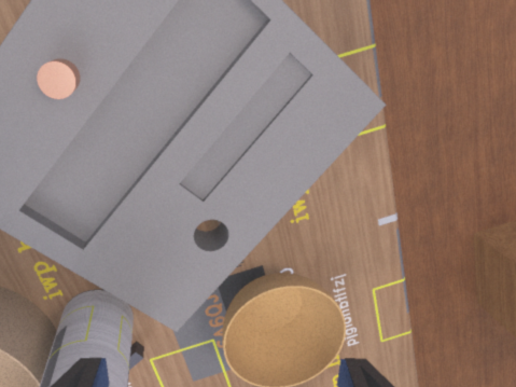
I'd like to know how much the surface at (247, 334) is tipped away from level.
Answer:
47 degrees.
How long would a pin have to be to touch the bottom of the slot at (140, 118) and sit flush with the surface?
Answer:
0.01m.
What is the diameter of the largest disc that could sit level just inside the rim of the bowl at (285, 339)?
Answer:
0.09m.
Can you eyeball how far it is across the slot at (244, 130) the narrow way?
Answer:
0.02m.
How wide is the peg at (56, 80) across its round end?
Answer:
0.02m.
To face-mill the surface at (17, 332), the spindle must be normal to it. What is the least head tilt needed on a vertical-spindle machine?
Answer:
88 degrees.
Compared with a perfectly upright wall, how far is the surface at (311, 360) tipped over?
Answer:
10 degrees.
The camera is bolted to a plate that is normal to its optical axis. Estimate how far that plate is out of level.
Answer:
25 degrees.
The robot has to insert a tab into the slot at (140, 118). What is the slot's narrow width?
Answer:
0.05m.
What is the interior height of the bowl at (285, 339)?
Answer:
0.04m.
